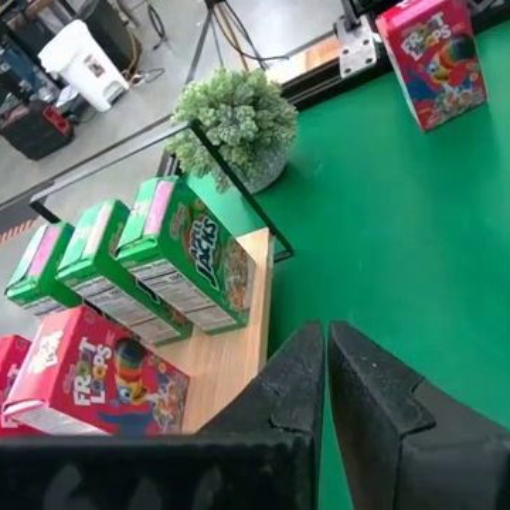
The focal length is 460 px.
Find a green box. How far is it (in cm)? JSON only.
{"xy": [180, 252], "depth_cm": 33.4}
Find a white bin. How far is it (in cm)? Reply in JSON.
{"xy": [72, 57], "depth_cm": 342.2}
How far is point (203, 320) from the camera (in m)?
0.39
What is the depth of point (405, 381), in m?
0.07
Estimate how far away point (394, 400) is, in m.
0.07
